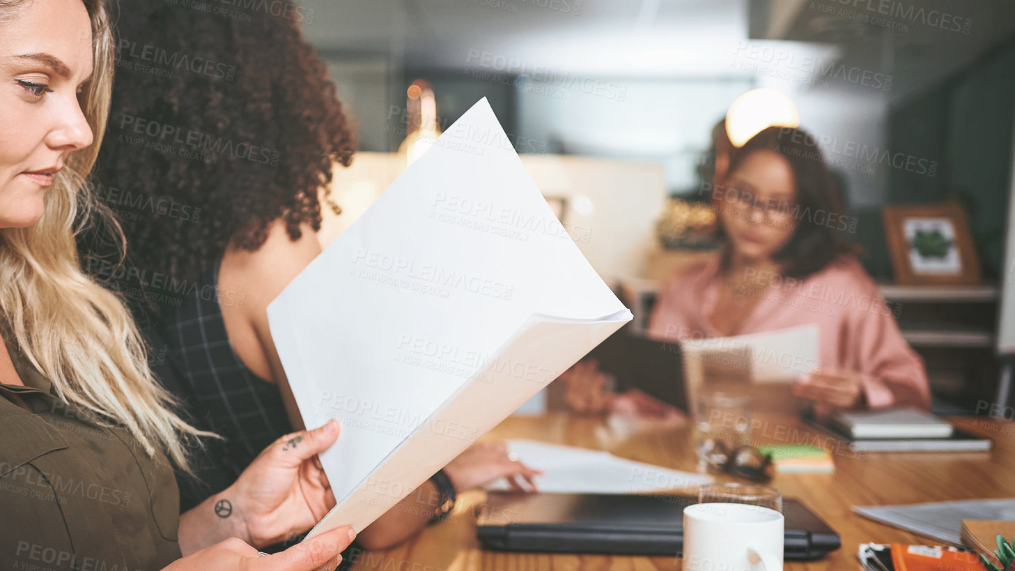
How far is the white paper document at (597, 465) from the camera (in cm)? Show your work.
Edge pixels: (507, 451), (709, 481)
True size ≈ 31.8 cm
Size in pixels = √((709 - 507)² + (481 - 451)²) = 204 px
Focal length ≈ 800 px
Distance from the camera = focal length · true size / size in pixels = 800 · 31.8 / 204 = 124.7 cm
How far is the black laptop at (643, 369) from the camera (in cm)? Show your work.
Edge pixels: (586, 355), (685, 386)
True size ≈ 25.0 cm
Size in pixels = √((685 - 586)² + (386 - 355)²) = 104 px
Distance from the camera = focal length · true size / size in pixels = 800 · 25.0 / 104 = 192.3 cm
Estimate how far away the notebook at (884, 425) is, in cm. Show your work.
Edge pixels: (830, 424), (950, 424)
True size ≈ 23.5 cm
Size in pixels = 950 - 830 = 120 px
Distance from the camera = focal length · true size / size in pixels = 800 · 23.5 / 120 = 156.7 cm
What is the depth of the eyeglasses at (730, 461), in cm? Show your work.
Edge pixels: (697, 452), (773, 469)
True size ≈ 12.5 cm
Size in pixels = √((773 - 697)² + (469 - 452)²) = 78 px
Distance from the camera = focal length · true size / size in pixels = 800 · 12.5 / 78 = 128.2 cm
